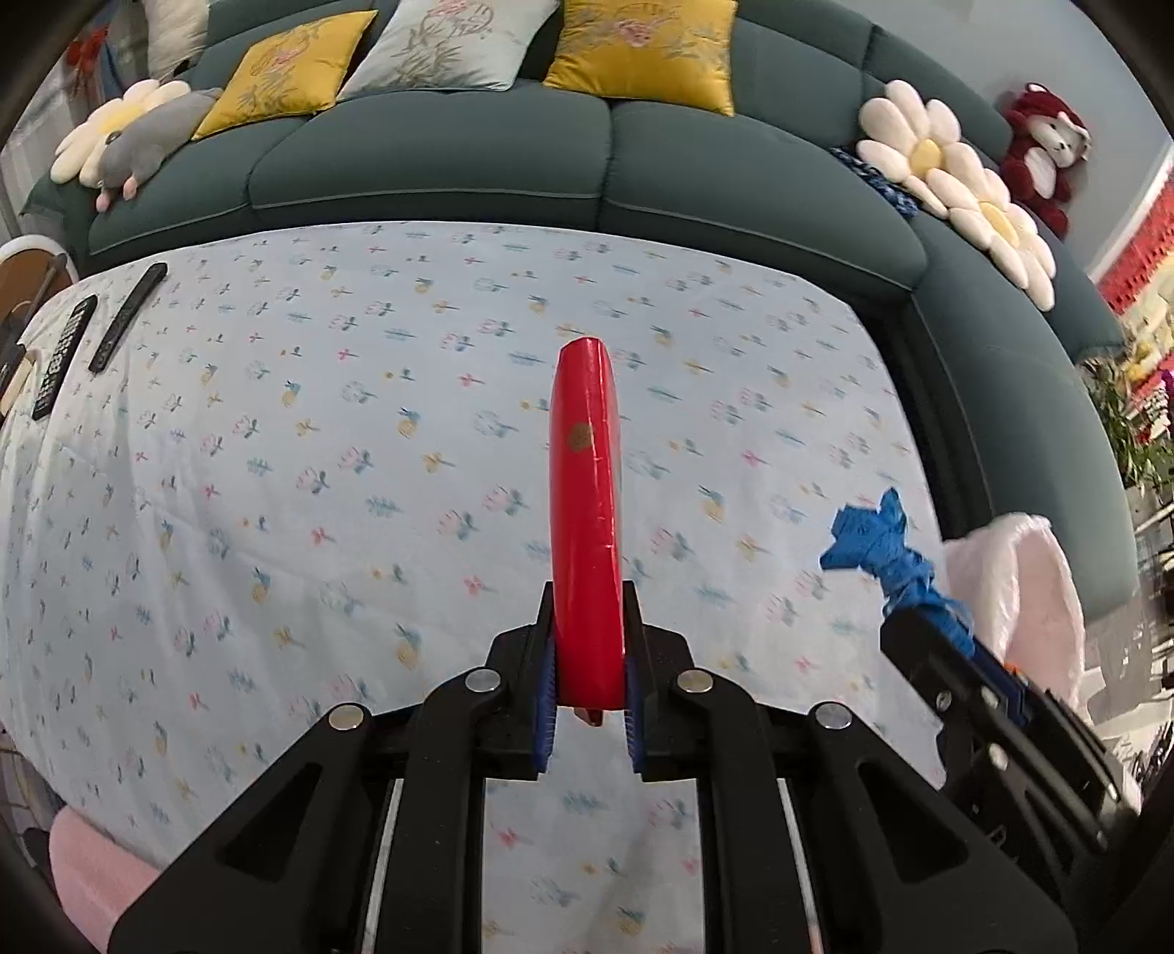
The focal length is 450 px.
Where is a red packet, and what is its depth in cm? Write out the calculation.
Pixel: (585, 422)
Opposite edges: (551, 525), (619, 523)
Span in pixels = √((619 − 551)² + (525 − 523)²) = 68 px
True span ≈ 1.5 cm
Depth = focal length × true span ÷ span in pixels = 450 × 1.5 ÷ 68 = 9.9 cm
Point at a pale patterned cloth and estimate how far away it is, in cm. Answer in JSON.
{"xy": [287, 511], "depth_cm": 22.5}
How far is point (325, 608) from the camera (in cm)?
20.5
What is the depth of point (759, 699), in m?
0.22
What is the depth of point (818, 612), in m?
0.24
